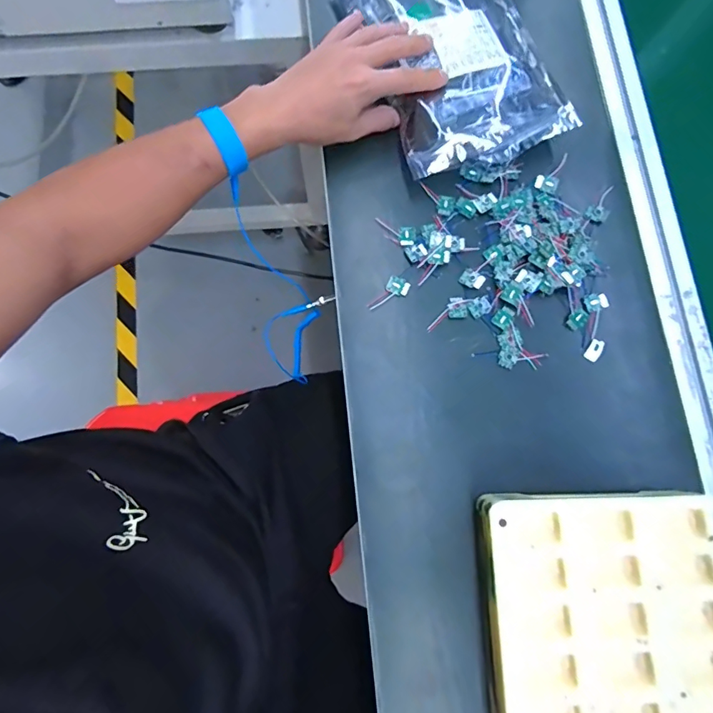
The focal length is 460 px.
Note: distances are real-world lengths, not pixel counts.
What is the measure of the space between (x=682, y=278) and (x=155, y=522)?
1.656ft

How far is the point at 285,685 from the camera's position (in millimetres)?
445

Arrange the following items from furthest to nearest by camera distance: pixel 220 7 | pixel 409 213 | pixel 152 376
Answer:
pixel 152 376 → pixel 220 7 → pixel 409 213

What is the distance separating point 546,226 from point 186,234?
2.922ft

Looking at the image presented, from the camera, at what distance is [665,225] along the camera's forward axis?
0.456 meters

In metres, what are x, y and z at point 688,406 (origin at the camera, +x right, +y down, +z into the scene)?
(0.300, 0.044, 0.418)

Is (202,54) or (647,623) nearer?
(647,623)

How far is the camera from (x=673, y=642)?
33.5 centimetres

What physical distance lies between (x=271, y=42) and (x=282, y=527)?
605 mm

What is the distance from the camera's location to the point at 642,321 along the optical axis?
430 mm

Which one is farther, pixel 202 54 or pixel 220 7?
pixel 202 54

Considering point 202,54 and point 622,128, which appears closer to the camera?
point 622,128

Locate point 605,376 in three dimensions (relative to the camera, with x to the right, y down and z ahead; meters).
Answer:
(0.226, 0.018, 0.420)

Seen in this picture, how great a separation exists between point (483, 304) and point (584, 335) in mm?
96

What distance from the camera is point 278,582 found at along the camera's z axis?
17.76 inches

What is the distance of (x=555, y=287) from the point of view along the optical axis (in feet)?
1.399

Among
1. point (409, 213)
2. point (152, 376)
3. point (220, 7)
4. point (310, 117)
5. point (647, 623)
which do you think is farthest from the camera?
point (152, 376)

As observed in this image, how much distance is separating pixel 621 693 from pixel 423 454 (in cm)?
21.3

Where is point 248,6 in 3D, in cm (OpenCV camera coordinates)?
(-14.1, -45.7, 58.5)

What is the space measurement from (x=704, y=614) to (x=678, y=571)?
3.3 cm

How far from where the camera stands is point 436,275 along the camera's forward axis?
0.430m

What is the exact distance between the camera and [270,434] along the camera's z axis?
1.667 ft

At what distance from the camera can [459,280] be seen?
43.2 cm
